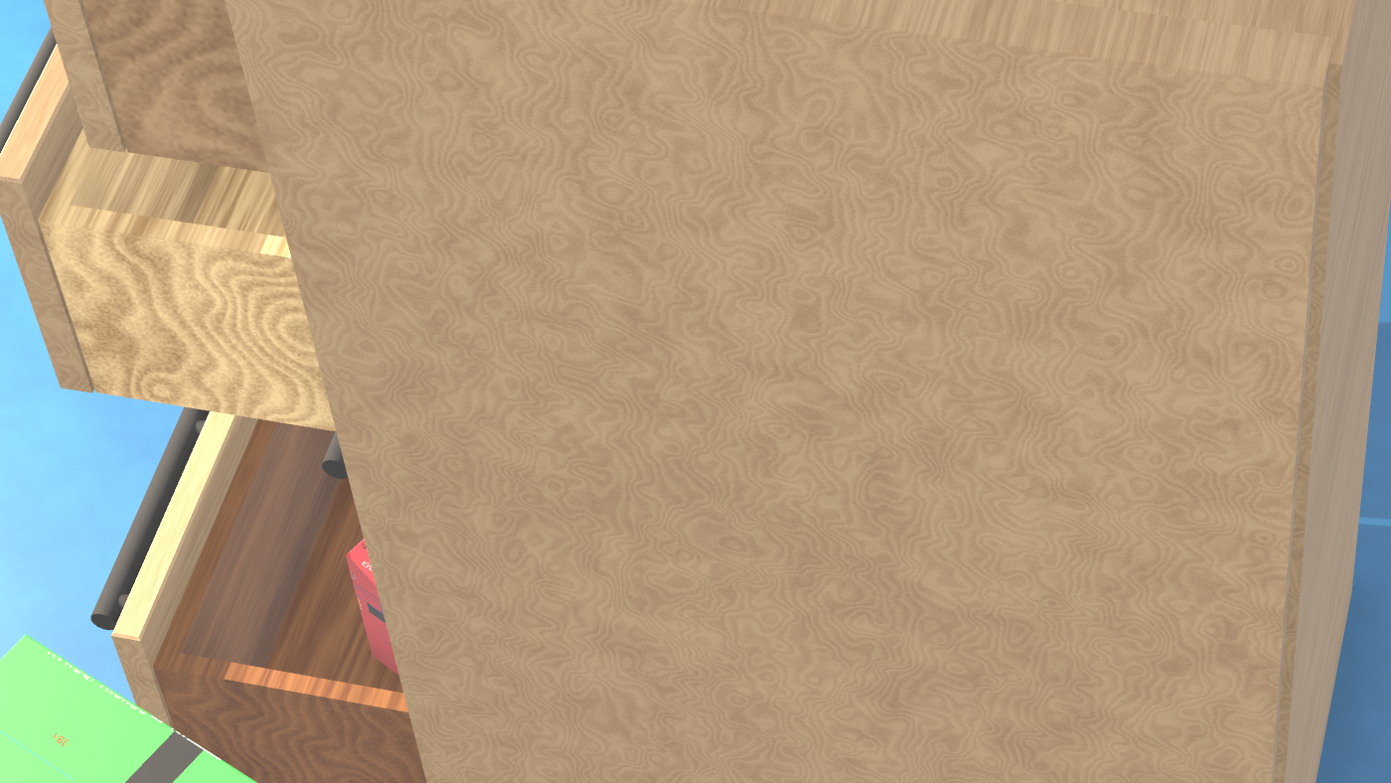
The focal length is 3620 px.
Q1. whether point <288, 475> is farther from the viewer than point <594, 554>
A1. Yes

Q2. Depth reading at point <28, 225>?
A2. ~1.18 m

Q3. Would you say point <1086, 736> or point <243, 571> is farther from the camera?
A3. Point <243, 571>

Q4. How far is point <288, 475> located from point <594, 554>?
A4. ~0.32 m

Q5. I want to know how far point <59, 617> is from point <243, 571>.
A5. ~0.13 m

